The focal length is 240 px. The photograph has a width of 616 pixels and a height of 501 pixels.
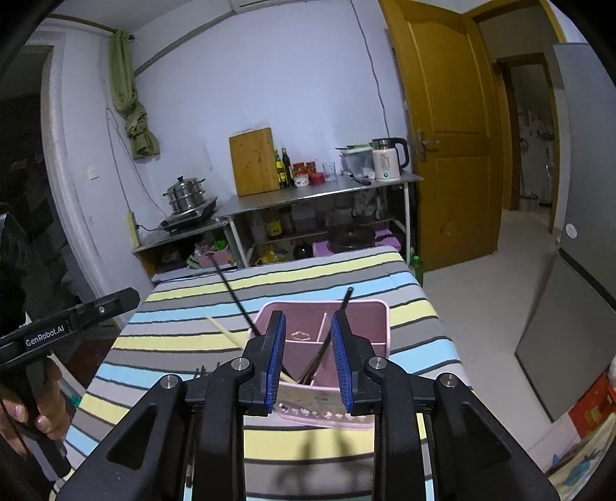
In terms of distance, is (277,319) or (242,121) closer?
(277,319)

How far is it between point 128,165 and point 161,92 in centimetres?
61.9

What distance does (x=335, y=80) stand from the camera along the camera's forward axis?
127.4 centimetres

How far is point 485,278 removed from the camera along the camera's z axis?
134.2 cm

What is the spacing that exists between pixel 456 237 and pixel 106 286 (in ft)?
7.62

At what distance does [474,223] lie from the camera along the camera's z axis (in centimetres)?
140.6

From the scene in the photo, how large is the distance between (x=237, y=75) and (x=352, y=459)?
1.90 metres

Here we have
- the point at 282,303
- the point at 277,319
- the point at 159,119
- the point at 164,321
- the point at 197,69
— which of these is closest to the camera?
the point at 277,319

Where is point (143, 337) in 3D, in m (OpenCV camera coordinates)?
(-0.410, 0.198, 0.470)

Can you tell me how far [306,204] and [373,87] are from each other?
0.99 metres

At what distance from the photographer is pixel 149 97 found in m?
1.20

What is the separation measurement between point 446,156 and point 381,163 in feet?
1.60

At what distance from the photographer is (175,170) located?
4.959 feet

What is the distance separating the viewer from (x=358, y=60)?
1.19 meters

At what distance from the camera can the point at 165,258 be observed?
4.757 ft

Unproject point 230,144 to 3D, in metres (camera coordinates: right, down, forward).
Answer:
(-0.530, -0.791, 1.456)

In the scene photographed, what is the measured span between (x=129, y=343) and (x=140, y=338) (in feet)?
0.13

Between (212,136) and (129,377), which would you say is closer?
(129,377)

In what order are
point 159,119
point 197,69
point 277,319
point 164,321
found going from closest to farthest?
point 277,319, point 164,321, point 197,69, point 159,119

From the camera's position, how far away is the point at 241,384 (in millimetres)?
72

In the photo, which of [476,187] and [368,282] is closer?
[368,282]

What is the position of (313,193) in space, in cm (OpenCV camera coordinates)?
(4.1, -34.8, 124.2)

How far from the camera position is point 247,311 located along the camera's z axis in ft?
1.65
